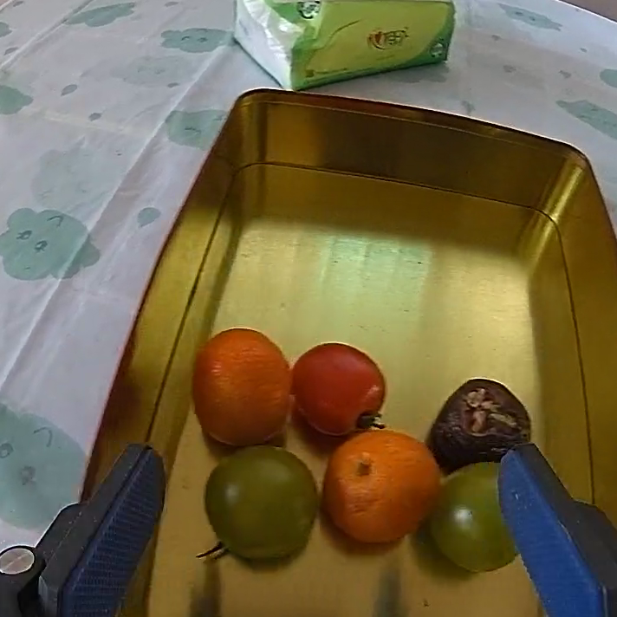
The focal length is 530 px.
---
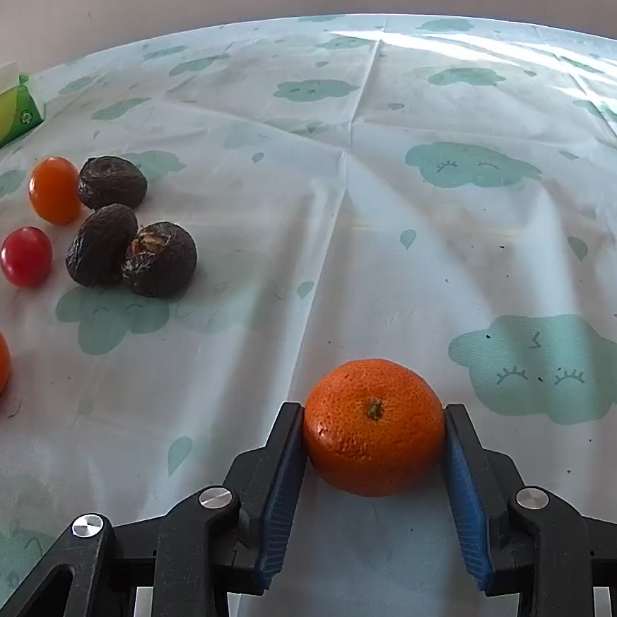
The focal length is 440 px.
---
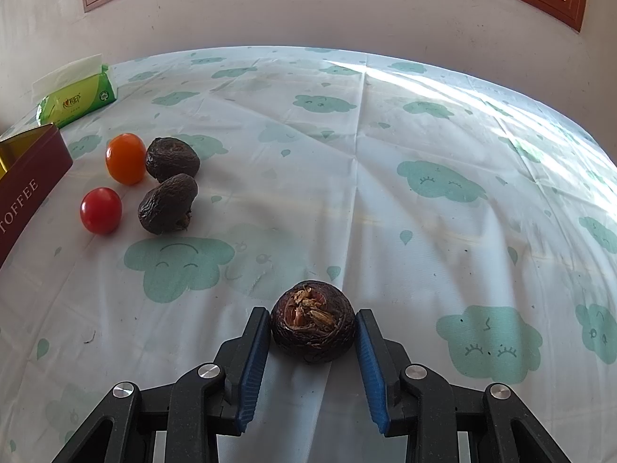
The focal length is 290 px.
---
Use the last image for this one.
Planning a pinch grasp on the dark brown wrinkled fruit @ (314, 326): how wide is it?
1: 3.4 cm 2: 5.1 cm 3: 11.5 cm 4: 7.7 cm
1

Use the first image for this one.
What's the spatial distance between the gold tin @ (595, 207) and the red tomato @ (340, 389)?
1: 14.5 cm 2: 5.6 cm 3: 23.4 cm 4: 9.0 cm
1

